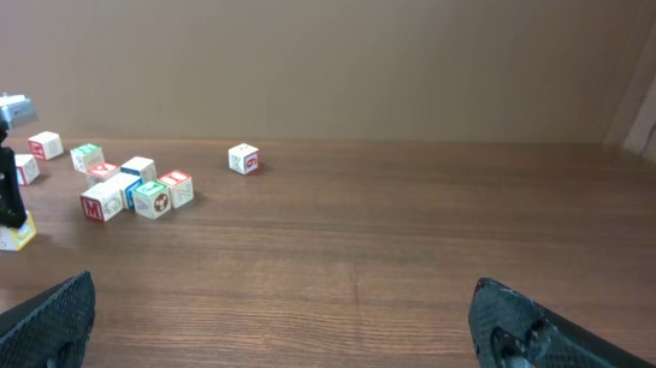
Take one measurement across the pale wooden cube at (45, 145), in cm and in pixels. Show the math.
Physical size ≈ 4.0 cm
Edges: (32, 150), (60, 141)
Size in the image = √((60 - 32)² + (150 - 141)²) = 29 px
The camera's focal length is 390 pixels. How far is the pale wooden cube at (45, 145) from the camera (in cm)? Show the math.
Distance from the camera = focal length · physical size / size in the image = 390 · 4.0 / 29 = 53.8 cm
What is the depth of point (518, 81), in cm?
59.7
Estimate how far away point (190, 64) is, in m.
0.59
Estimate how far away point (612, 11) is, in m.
0.55
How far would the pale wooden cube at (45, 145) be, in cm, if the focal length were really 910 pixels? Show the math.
Distance from the camera = focal length · physical size / size in the image = 910 · 4.0 / 29 = 125.5 cm
